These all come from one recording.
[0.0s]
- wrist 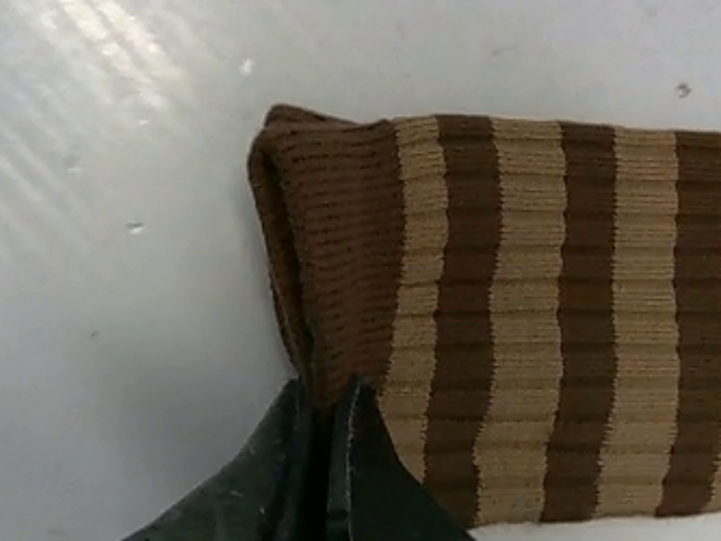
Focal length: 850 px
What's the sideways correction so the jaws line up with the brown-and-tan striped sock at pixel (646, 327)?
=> About 6.1 centimetres to the right, I think.
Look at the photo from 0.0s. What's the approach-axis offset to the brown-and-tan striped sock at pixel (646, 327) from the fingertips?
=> 2.2 centimetres more.
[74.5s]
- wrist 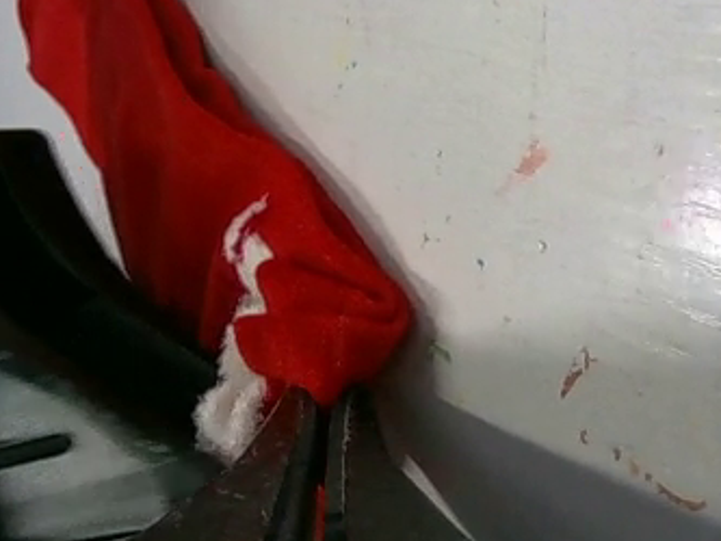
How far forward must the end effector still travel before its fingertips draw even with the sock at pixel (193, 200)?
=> 4.9 centimetres ahead.
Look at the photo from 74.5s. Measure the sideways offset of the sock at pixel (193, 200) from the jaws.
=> Close to 3.0 centimetres to the left.
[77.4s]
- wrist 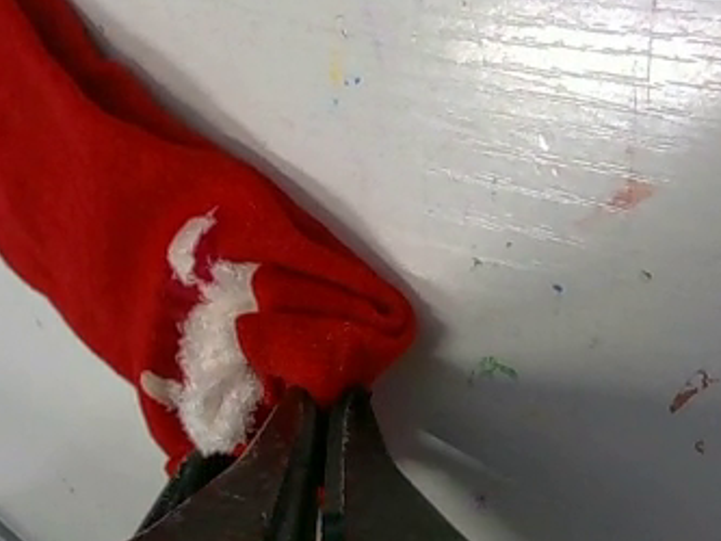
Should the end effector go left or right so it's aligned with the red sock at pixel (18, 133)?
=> Left for the red sock at pixel (18, 133).
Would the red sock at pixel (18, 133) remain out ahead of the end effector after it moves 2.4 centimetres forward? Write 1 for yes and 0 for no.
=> 1
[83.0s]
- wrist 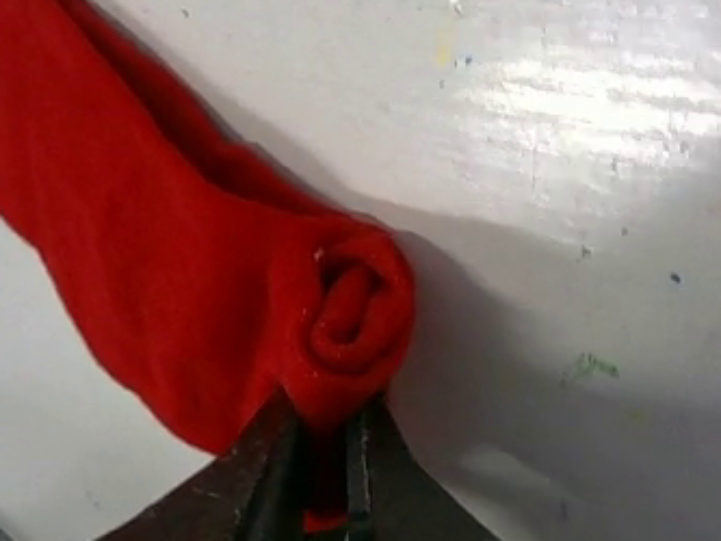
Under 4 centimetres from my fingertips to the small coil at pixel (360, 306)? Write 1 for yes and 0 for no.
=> 1
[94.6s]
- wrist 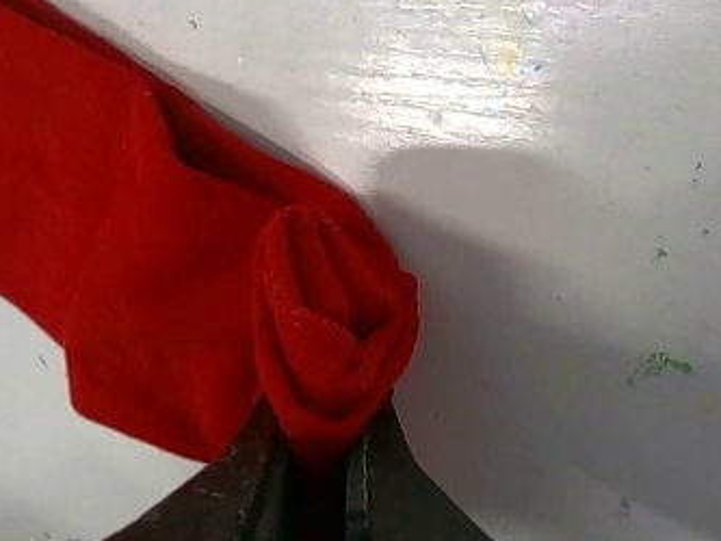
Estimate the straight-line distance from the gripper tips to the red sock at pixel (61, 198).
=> About 8.1 centimetres straight-line.
